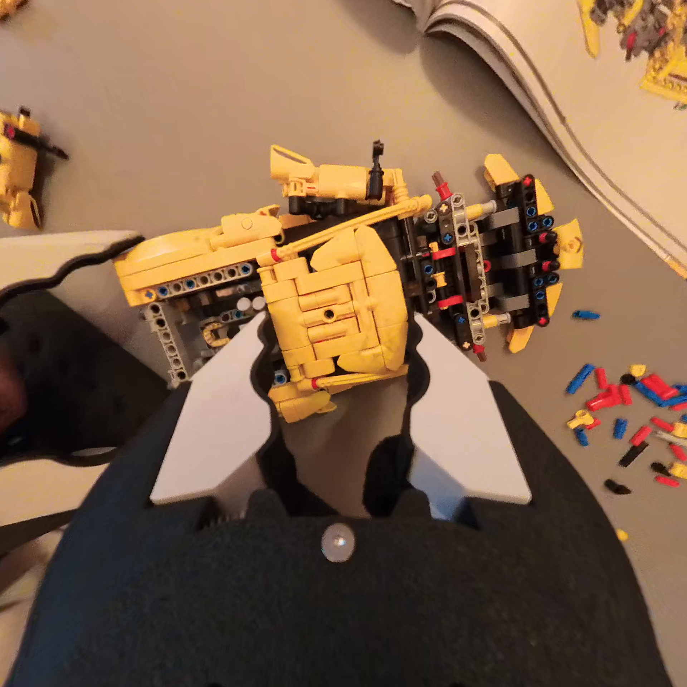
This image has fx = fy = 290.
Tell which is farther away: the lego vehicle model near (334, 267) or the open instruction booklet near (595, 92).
The open instruction booklet.
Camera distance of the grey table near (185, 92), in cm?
Around 17.5 cm.
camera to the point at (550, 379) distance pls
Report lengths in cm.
Around 20.7 cm.
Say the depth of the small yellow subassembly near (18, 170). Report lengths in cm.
Around 17.2 cm.
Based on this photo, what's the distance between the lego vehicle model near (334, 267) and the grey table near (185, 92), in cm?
Around 15.5 cm.
